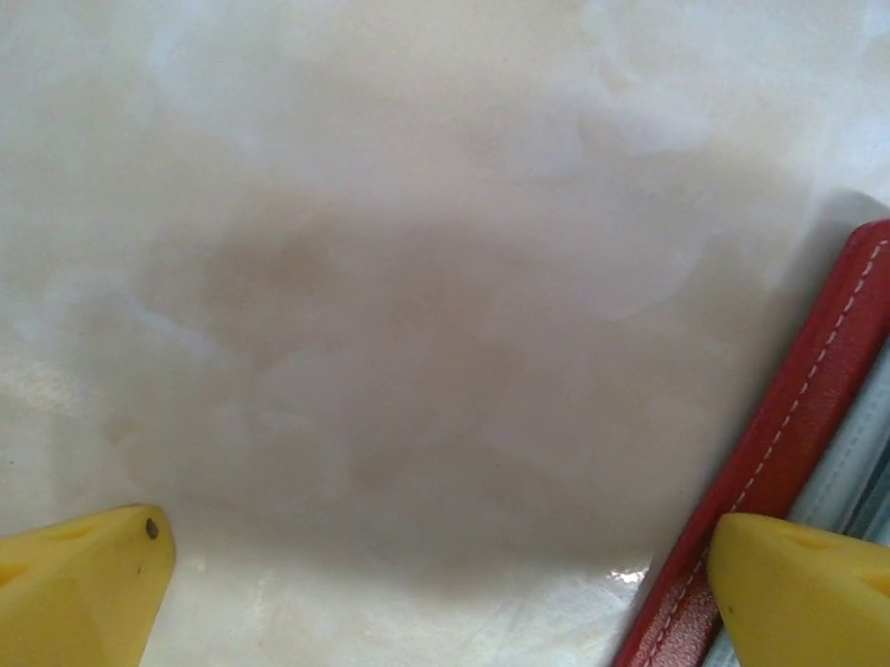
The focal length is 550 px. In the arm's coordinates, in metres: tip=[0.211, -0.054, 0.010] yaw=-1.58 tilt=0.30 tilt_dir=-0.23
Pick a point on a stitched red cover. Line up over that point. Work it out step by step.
Stitched red cover: at (836, 348)
Spot straight below the gripper: (439, 530)
Offset right in the picture ≈ 0.062 m
Offset up in the picture ≈ 0.034 m
Picture right, in the arm's axes = (cos(yaw), sin(yaw)) = (cos(-1.58), sin(-1.58)) = (-0.009, -1.000)
Picture up, in the arm's axes = (-sin(yaw), cos(yaw)) = (1.000, -0.009)
Move = offset right × picture right + offset up × picture up = 0.062 × (-0.009, -1.000) + 0.034 × (1.000, -0.009) = (0.033, -0.062) m
New position = tip + move = (0.211, -0.054) + (0.033, -0.062) = (0.244, -0.116) m
Distance to move = √(0.033² + (-0.062)²) = 0.070 m
Lined up before moving (within 0.02 m)? 0.070 ≥ 0.02, so no
